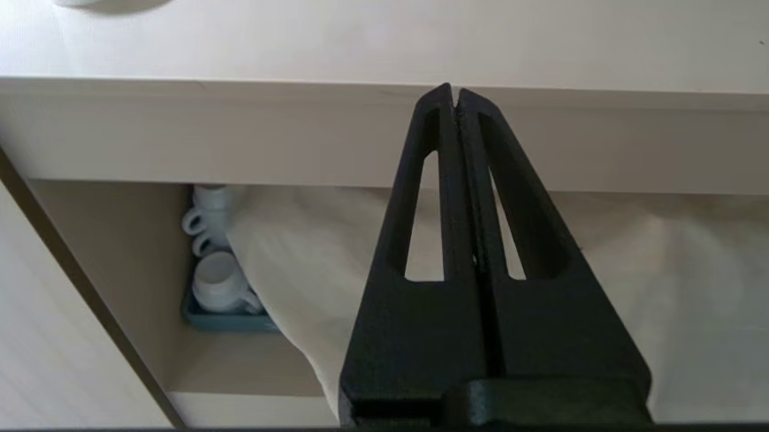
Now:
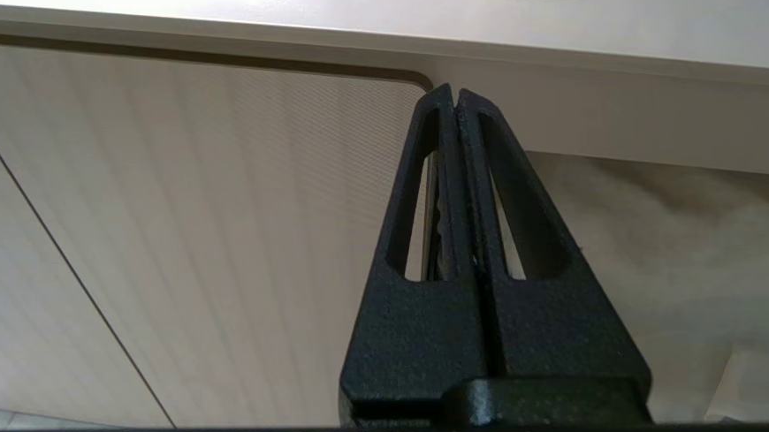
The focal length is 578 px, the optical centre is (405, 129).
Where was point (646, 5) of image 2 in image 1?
[211, 19]
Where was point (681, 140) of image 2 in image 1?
[258, 161]
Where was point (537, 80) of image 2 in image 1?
[73, 111]
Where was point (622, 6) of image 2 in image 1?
[182, 22]
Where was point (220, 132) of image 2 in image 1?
out of view
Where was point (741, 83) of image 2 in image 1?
[271, 100]
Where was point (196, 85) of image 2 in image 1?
out of view
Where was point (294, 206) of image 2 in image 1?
out of view
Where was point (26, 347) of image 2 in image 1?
out of view
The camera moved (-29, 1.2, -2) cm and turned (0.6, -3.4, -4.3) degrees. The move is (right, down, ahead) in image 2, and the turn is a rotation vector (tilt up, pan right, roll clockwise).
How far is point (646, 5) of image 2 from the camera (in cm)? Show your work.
Match in image 1: (211, 19)
Lens distortion: small
Corrected for the turn = (211, 19) rotated by (-0.6, 3.4, 4.3) degrees = (257, 14)
Parallax in x = 257 − 646 = -389 px
Pixels from centre = 257 − 405 = -148 px
Depth = (focal length × move right − pixels from centre × move ahead) ÷ parallax = (578 × (-29) − (-148) × (-2)) ÷ (-389) = (-16762 − 296) ÷ (-389) = -17058 ÷ (-389) = 43.9 cm
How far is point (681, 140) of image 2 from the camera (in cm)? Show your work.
Match in image 1: (258, 161)
Lens distortion: small
Corrected for the turn = (258, 161) rotated by (-0.6, 3.4, 4.3) degrees = (292, 157)
Parallax in x = 292 − 681 = -389 px
Pixels from centre = 292 − 405 = -113 px
Depth = (focal length × move right − pixels from centre × move ahead) ÷ parallax = (578 × (-29) − (-113) × (-2)) ÷ (-389) = (-16762 − 226) ÷ (-389) = -16988 ÷ (-389) = 43.7 cm
